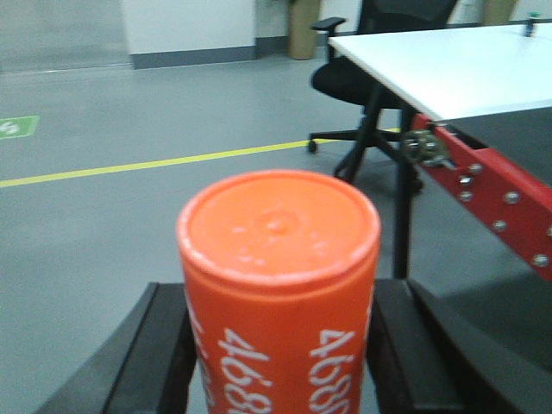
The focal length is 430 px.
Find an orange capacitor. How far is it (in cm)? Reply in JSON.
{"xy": [279, 245], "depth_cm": 8.5}
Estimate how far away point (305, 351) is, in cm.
8.3
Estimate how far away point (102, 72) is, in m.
3.257
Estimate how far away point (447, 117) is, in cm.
92.4
